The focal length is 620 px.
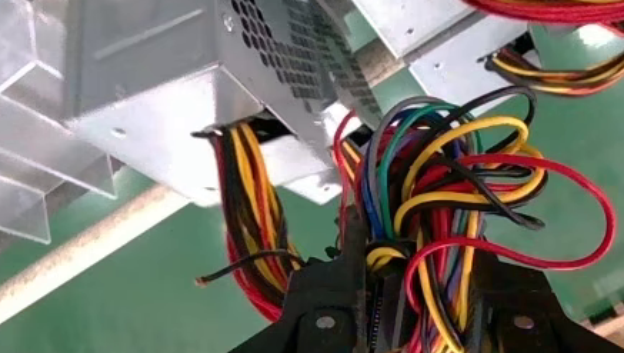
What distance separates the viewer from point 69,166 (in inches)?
17.75

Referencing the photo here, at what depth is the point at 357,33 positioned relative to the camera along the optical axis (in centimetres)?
41.8

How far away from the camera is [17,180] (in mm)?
509

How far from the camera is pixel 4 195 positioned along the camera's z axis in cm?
50.2

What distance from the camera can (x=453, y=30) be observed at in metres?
0.300

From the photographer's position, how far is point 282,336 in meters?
0.109

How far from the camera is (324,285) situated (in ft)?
0.405

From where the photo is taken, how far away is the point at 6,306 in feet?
1.727

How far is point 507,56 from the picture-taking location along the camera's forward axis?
12.65 inches

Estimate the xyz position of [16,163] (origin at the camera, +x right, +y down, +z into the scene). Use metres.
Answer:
(-0.220, -0.008, 0.491)
